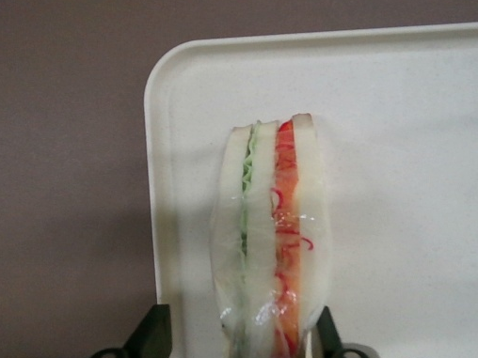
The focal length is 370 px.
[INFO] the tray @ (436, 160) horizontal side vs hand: right
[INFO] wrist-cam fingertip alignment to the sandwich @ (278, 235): right 1.5 cm, then up 4.1 cm
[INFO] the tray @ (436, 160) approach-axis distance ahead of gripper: 5.4 cm
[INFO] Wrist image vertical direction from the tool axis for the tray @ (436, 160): up
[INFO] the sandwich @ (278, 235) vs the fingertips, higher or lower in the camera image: higher
